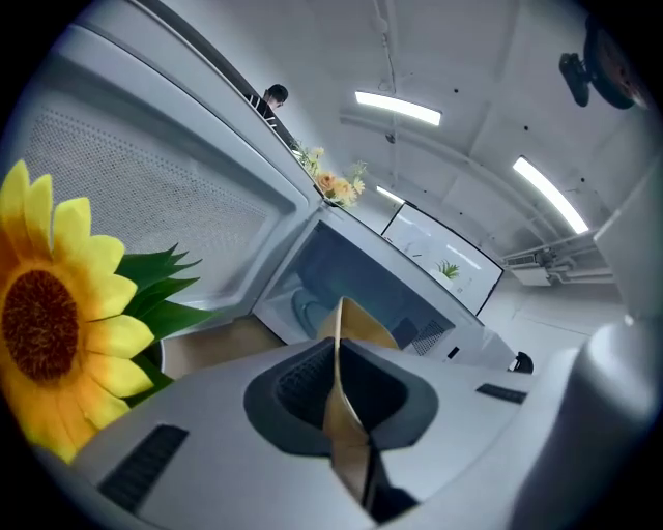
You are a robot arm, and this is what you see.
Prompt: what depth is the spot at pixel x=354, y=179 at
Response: 28.9 cm.

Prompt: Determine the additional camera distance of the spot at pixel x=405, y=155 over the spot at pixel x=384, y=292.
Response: 237.6 cm.

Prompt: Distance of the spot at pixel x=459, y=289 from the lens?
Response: 118.6 cm.

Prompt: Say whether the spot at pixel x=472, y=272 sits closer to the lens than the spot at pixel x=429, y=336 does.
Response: Nope.

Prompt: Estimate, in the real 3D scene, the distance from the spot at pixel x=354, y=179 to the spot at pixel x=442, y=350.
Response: 34.7 cm.

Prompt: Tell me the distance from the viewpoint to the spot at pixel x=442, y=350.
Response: 20.3 cm.

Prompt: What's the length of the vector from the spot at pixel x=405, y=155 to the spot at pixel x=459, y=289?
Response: 311.7 cm.

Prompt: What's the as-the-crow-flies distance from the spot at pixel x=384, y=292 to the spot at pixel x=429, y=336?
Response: 22.1 cm.

